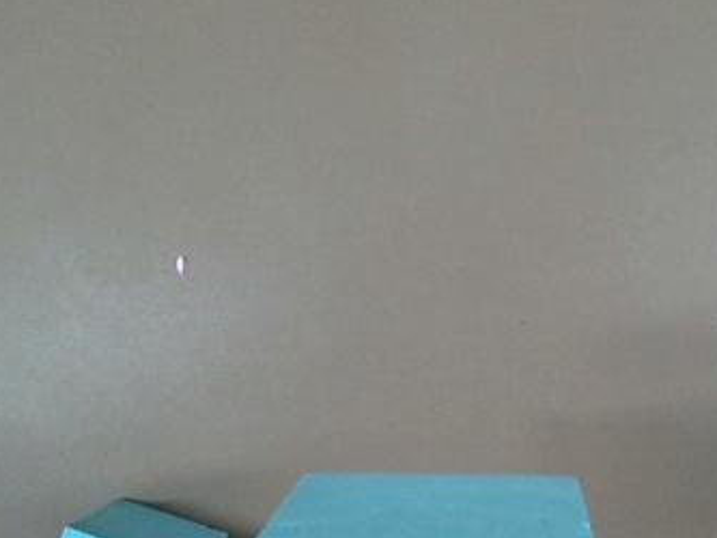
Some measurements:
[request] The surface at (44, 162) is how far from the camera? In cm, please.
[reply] 45.1
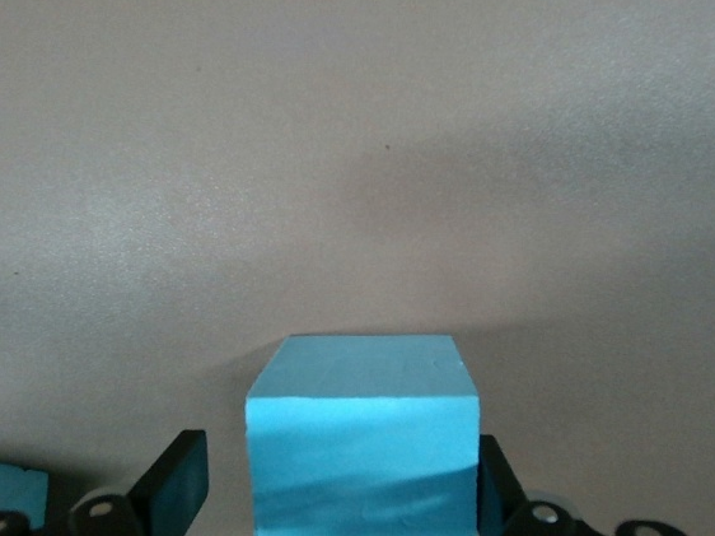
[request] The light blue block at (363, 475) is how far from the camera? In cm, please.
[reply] 12.9
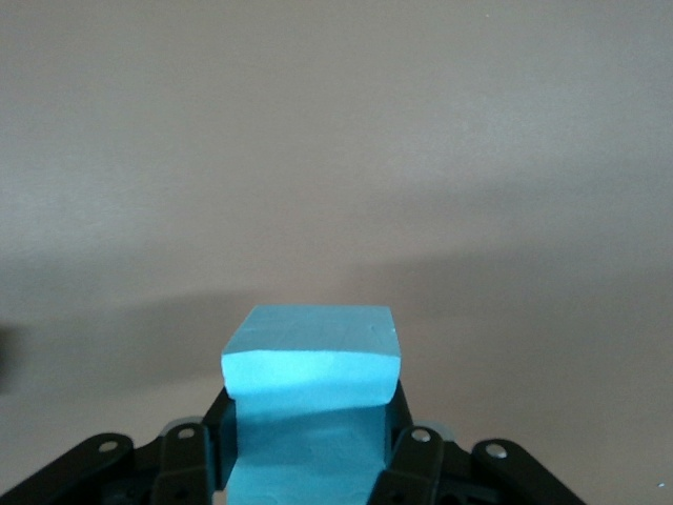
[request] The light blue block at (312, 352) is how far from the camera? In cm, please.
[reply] 13.4
